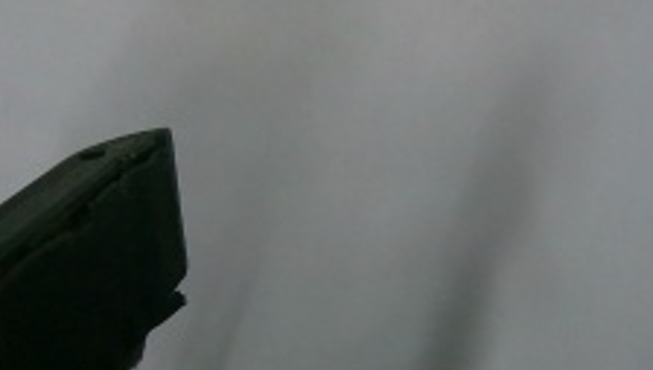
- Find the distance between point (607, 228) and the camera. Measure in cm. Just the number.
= 18.3
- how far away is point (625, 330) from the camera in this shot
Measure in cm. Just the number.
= 18.0
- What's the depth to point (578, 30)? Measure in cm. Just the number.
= 19.0
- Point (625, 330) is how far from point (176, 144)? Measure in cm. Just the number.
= 14.7
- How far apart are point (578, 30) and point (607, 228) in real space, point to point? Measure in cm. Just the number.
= 6.3
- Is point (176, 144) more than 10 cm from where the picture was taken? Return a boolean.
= true
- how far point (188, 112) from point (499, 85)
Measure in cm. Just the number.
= 9.7
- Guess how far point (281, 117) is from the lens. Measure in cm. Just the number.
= 19.9
